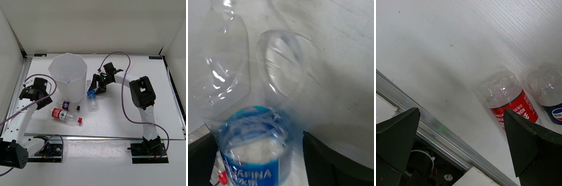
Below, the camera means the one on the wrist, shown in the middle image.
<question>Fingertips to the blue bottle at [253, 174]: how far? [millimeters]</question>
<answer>Distance is 30 mm.</answer>
